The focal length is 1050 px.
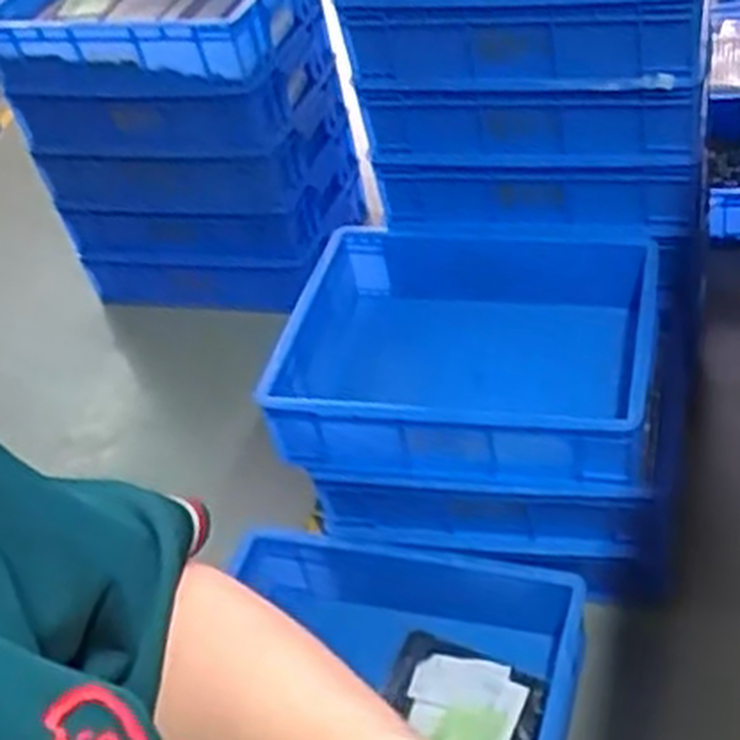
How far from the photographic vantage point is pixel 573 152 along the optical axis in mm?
1159

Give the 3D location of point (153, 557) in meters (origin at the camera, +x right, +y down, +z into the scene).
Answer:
(-0.064, 0.056, 0.346)

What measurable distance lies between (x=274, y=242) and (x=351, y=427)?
0.56 m

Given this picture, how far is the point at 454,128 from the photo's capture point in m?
1.20

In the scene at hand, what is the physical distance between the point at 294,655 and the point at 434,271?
1002 mm

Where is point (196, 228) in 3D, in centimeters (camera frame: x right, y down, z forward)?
(-25.9, -21.9, 163.8)

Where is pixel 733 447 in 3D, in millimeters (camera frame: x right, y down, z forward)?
(499, 108, 1412)

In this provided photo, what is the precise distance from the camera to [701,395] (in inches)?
57.55

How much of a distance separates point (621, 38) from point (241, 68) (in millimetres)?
575

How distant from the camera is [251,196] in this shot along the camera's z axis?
5.135 ft

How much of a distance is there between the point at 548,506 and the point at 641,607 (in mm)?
188

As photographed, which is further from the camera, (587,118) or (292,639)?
(587,118)

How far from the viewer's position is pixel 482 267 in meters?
1.29

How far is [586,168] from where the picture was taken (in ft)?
3.83

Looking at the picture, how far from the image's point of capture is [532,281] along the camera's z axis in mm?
1280

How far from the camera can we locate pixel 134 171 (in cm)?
159.8

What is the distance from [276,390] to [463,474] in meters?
0.23

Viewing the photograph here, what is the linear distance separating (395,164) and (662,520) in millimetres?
510

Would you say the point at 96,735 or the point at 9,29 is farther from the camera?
the point at 9,29

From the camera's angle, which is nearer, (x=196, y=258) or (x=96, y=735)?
(x=96, y=735)

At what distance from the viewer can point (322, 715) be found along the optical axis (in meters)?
0.31

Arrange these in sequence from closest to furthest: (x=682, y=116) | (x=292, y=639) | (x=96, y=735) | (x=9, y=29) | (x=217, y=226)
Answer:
(x=96, y=735)
(x=292, y=639)
(x=682, y=116)
(x=9, y=29)
(x=217, y=226)

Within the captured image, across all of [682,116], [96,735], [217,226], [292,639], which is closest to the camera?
[96,735]
